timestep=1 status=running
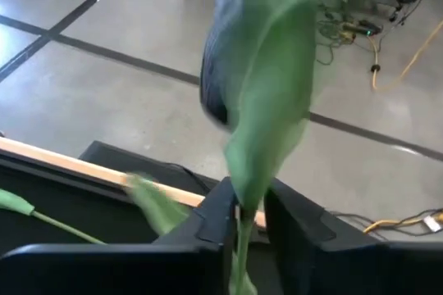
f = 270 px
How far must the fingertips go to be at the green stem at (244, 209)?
2 cm.

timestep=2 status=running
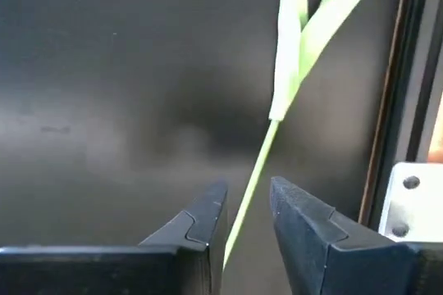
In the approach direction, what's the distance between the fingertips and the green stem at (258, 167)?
6 cm.

